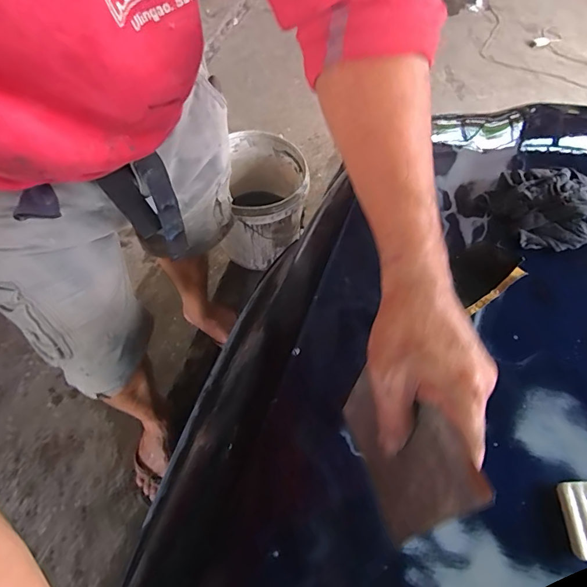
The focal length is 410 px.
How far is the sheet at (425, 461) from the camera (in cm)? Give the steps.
Endpoints: (363, 368), (438, 525)
Real span ≈ 12.6 cm
Span in the image = √((438 − 363)² + (525 − 368)²) = 174 px
Distance = focal length × real span ÷ span in the image = 410 × 12.6 ÷ 174 = 29.7 cm
